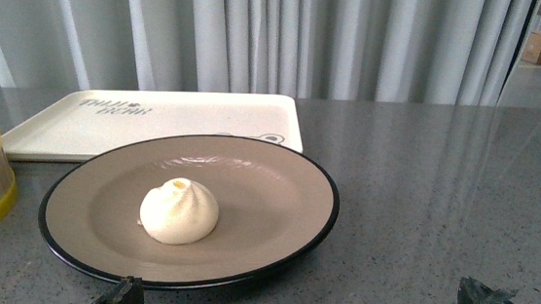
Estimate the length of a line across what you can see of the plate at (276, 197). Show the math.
Real size ≈ 21.4 cm
Edge pixels: (39, 221), (339, 201)
Size in the image = √((339 - 39)² + (221 - 201)²) = 301 px
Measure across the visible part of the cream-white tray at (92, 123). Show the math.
Real size ≈ 40.1 cm
Edge pixels: (13, 129), (296, 116)
Size in the image = √((296 - 13)² + (129 - 116)²) = 283 px
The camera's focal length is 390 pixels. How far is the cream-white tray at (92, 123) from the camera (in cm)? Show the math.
Depth = focal length · real size / size in the image = 390 · 40.1 / 283 = 55.3 cm
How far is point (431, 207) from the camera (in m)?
0.389
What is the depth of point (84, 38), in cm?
67.6
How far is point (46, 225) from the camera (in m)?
0.258
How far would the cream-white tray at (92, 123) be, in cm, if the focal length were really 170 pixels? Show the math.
Depth = focal length · real size / size in the image = 170 · 40.1 / 283 = 24.1 cm
